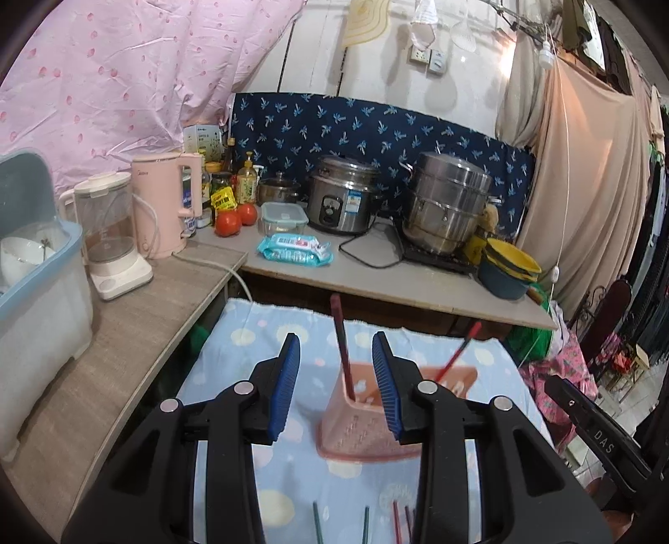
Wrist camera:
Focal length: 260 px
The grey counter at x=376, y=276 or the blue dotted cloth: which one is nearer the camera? The blue dotted cloth
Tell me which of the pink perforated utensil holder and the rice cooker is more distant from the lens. The rice cooker
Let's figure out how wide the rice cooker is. Approx. 25.5cm
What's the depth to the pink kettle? Approx. 48.1cm
